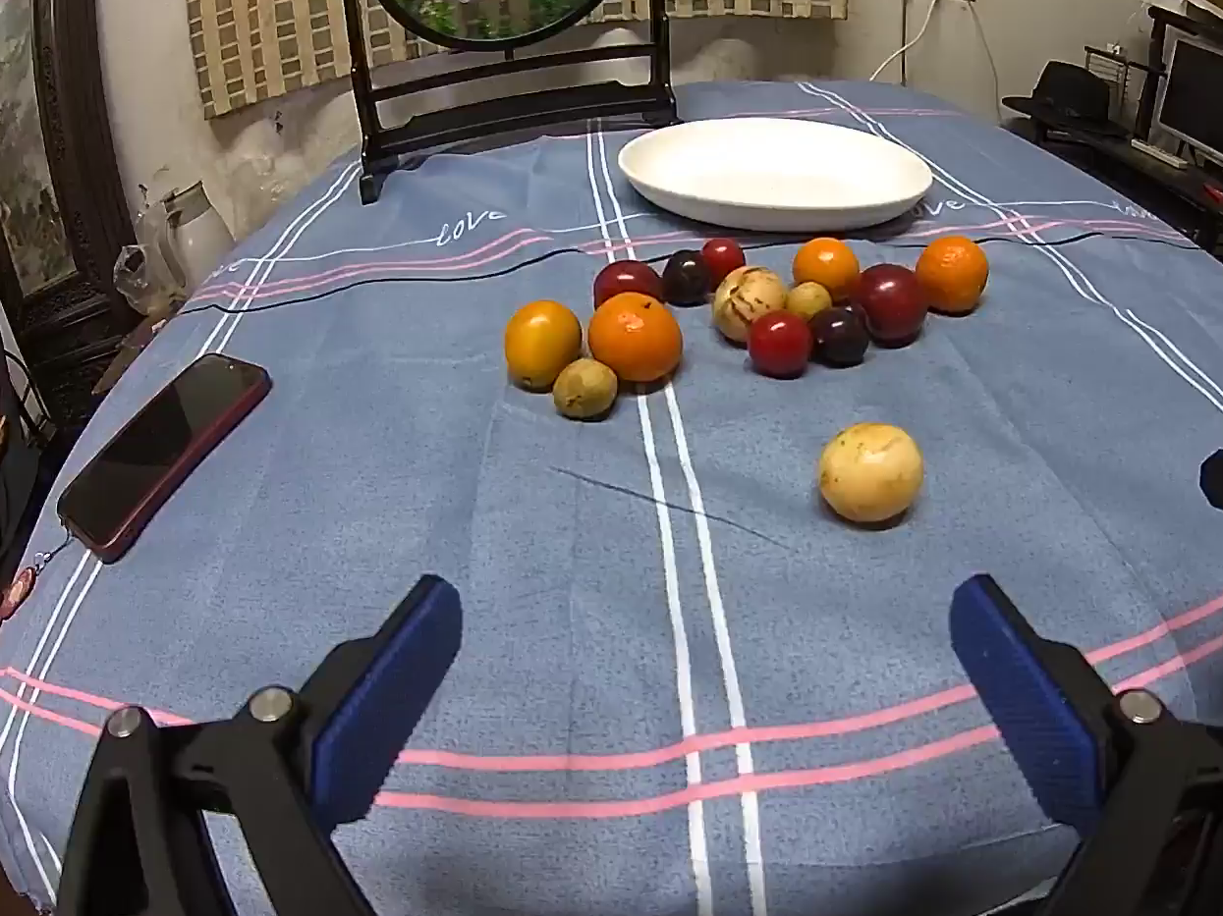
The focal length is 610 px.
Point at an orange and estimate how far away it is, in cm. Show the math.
Position in the image: (635, 334)
Edges: (599, 308), (675, 367)
Size in pixels = √((675 − 599)² + (367 − 308)²) = 96 px
Real size ≈ 4.4 cm
Distance = focal length × real size ÷ size in pixels = 610 × 4.4 ÷ 96 = 28.0 cm
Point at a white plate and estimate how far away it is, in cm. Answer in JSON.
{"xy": [744, 175], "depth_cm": 50.1}
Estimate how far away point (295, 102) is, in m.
1.02
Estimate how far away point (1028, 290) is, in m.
0.35
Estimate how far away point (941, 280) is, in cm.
31.7
